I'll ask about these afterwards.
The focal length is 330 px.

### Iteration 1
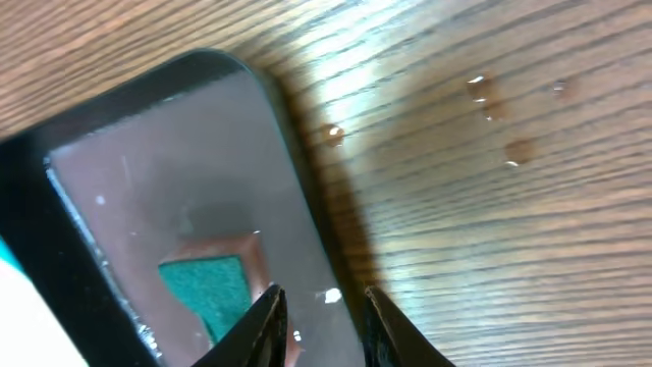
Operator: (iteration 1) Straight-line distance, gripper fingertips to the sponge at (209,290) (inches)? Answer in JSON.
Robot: {"value_in": 4}

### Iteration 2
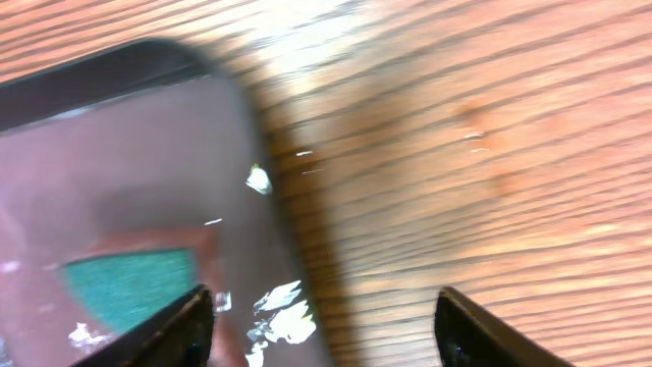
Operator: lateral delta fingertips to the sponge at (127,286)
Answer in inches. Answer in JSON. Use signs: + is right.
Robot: {"right_in": -3}
